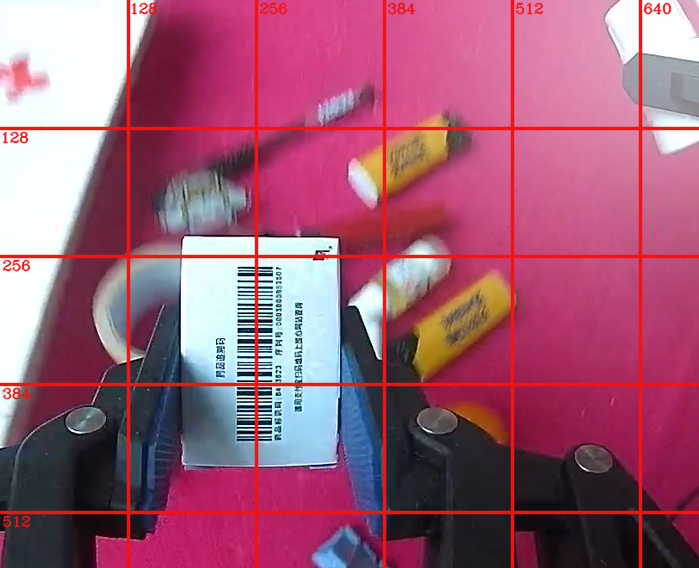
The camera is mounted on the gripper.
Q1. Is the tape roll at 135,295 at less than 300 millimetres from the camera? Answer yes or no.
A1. Yes.

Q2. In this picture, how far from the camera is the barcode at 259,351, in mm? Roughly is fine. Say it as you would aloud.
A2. One hundred four millimetres.

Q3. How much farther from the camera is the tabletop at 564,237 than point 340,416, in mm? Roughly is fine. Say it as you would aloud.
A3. One hundred ninety-five millimetres.

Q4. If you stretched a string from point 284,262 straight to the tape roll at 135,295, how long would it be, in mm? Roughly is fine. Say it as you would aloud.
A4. One hundred nineteen millimetres.

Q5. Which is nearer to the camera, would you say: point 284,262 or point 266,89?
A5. Point 284,262.

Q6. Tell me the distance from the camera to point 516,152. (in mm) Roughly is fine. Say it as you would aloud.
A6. Three hundred sixteen millimetres.

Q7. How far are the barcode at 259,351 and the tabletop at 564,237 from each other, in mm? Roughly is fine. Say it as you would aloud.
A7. Two hundred fifty-one millimetres.

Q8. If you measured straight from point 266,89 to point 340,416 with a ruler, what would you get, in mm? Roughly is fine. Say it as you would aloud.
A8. Two hundred thirty-two millimetres.

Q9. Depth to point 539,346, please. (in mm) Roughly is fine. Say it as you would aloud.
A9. Two hundred seventy-four millimetres.

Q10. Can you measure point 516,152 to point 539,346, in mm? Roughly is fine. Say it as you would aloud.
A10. One hundred twenty-two millimetres.

